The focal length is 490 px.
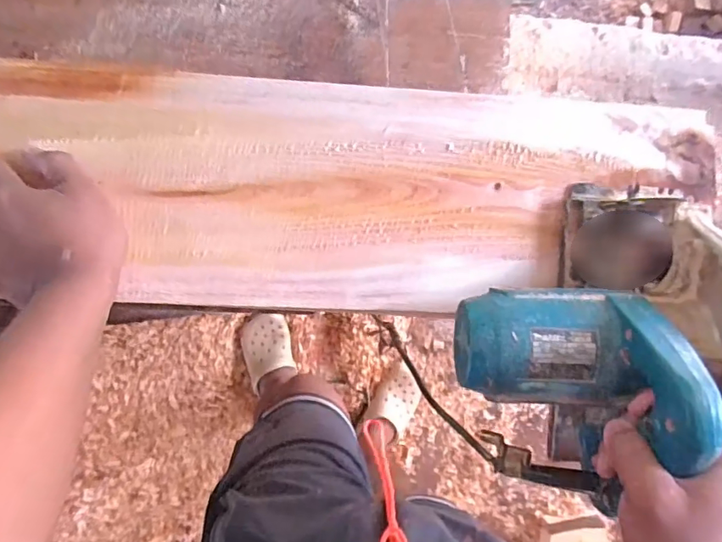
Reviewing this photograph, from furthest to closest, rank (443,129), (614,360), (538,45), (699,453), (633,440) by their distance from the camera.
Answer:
(538,45)
(443,129)
(614,360)
(633,440)
(699,453)

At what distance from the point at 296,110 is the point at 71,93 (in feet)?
0.617

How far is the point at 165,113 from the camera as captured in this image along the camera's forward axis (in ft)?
1.414

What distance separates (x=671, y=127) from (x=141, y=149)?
1.535 feet

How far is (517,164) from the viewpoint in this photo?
17.04 inches

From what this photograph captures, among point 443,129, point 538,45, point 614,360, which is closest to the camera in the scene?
point 614,360

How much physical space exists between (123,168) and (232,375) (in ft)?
2.787

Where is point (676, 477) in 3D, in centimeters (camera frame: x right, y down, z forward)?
(19.7, 12.9, 29.6)

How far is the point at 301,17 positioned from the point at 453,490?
3.902 feet

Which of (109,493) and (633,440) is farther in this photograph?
(109,493)

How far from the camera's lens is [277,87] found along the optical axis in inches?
16.82

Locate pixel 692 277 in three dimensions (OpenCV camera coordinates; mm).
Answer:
(263, 5, 375)

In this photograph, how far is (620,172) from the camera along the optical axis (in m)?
0.436

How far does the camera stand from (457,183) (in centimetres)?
43.3

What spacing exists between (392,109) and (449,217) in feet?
0.352

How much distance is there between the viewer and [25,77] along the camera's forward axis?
0.434 m

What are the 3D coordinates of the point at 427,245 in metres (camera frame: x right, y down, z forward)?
(0.059, -0.023, 0.437)

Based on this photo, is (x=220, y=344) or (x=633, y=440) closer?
(x=633, y=440)

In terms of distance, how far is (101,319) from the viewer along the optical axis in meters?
0.367

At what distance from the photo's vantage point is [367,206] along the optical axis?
43.5 cm

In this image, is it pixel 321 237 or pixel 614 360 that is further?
pixel 321 237

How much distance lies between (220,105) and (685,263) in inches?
15.96

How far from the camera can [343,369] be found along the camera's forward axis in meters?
1.200
